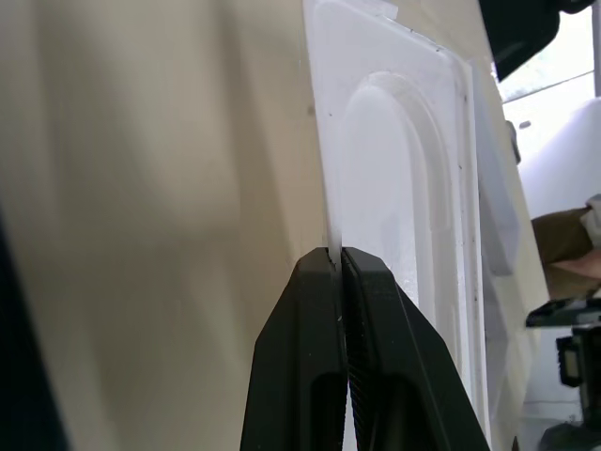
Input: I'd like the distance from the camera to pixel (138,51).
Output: 116 mm.
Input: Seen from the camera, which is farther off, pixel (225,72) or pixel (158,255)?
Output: Pixel (225,72).
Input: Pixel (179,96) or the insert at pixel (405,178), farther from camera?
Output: The insert at pixel (405,178).
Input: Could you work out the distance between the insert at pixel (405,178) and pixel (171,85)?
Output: 96 mm.
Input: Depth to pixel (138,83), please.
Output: 114 mm.
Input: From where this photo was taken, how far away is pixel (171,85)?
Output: 123 mm.
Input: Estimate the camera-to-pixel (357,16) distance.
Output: 131 mm.
